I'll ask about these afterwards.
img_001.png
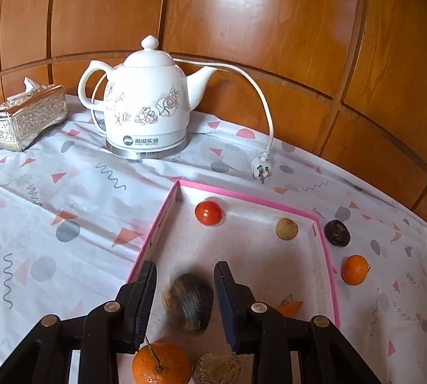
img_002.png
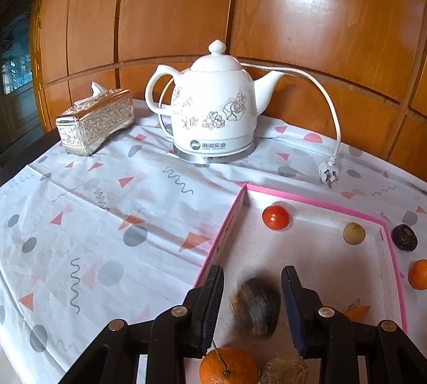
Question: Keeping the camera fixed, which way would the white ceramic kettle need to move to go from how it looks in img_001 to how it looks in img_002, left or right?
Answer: Right.

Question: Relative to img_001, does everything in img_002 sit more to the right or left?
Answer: Right.

